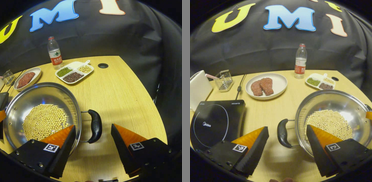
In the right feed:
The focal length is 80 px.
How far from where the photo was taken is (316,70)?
20.99 inches

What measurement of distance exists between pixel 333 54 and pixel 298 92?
1.449 ft

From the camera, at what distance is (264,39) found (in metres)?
0.376

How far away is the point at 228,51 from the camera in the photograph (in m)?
0.369

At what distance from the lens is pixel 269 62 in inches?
19.21

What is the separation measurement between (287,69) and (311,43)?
266 mm

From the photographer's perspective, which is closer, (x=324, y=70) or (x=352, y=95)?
(x=352, y=95)

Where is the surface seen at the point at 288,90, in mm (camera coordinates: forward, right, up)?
(372, 37, 3)

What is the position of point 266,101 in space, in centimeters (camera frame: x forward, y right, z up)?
(32.1, -5.8, -4.8)

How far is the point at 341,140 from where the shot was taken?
0.205 ft

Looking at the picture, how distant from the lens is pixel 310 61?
497 millimetres

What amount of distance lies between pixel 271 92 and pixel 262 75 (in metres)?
0.165

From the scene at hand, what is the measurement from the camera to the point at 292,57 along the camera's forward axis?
0.481 m

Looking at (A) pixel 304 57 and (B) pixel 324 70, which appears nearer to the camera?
(A) pixel 304 57

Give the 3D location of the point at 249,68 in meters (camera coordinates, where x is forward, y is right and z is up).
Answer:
(0.491, -0.212, 0.173)

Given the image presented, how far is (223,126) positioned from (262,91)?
241 mm

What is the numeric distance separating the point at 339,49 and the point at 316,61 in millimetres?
240

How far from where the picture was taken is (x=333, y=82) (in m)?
0.379

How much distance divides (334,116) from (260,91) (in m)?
0.321

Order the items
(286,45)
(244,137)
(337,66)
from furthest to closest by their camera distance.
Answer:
1. (337,66)
2. (286,45)
3. (244,137)

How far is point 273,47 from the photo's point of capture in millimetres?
419

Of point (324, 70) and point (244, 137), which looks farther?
point (324, 70)

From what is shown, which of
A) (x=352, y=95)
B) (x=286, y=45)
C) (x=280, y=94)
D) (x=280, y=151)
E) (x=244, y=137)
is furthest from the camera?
(x=286, y=45)
